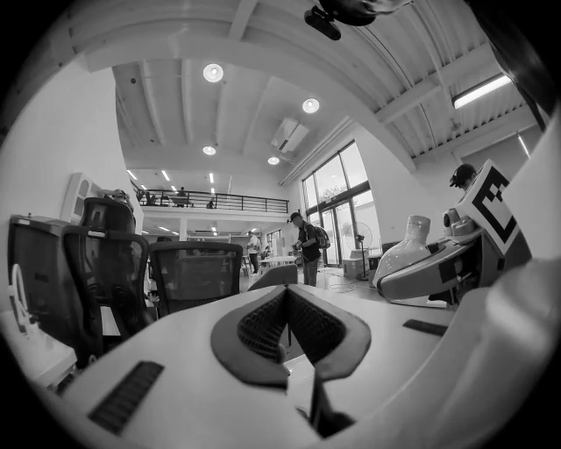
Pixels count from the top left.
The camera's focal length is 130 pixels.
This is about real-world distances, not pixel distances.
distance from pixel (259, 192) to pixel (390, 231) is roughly 17.9 ft
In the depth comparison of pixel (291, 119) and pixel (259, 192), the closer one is pixel (291, 119).
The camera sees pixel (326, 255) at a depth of 16.6 ft.
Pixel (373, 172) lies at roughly 10.3 ft from the camera.
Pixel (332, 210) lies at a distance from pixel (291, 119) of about 11.8 ft.
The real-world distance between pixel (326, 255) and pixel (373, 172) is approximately 11.1 ft.
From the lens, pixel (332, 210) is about 16.1 ft away.
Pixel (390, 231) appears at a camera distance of 9.0 ft.
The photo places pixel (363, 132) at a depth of 10.7 ft.
